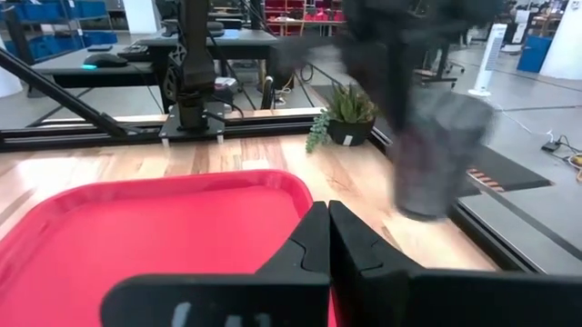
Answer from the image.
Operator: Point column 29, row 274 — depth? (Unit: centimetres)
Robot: Approx. 29.6 centimetres.
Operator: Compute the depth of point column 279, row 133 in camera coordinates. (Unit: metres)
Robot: Approx. 0.636 metres.
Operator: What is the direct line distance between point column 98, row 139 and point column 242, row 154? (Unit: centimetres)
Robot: Approx. 27.6 centimetres.
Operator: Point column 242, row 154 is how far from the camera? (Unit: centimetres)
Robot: Approx. 54.8 centimetres.
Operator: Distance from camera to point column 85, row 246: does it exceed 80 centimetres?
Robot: Nope.
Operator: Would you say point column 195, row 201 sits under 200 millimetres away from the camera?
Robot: Nope.
